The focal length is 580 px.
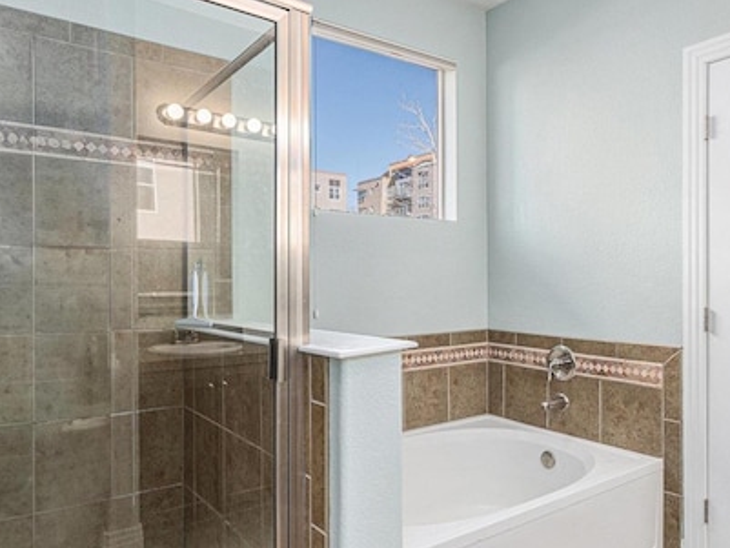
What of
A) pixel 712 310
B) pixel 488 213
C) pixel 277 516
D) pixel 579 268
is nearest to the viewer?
pixel 277 516

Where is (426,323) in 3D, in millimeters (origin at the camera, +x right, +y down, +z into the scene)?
(308, 245, 2792)

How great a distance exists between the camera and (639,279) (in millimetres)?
2284

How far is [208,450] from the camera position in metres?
1.52

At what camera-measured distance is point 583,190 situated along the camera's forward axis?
8.29 ft

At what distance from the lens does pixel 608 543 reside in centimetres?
197

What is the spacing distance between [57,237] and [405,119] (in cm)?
183

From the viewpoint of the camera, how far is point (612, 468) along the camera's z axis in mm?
2085

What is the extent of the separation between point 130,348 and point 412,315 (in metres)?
1.52

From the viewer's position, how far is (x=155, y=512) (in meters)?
1.54

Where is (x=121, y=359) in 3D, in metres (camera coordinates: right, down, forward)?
(-0.60, 0.22, 1.47)

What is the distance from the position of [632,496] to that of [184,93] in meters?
2.02

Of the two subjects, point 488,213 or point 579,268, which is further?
point 488,213

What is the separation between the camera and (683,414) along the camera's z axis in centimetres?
209

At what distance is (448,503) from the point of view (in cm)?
254

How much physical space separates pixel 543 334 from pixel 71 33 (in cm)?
214

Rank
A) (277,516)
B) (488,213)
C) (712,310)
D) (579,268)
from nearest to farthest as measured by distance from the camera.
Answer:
(277,516) < (712,310) < (579,268) < (488,213)

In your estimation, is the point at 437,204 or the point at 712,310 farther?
the point at 437,204

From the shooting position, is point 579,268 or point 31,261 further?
point 579,268

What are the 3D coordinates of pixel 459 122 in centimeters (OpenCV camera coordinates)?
(49, -76, 295)

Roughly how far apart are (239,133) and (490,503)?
78.0 inches

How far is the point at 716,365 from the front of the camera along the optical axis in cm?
202

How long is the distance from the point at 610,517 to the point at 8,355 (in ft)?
6.40
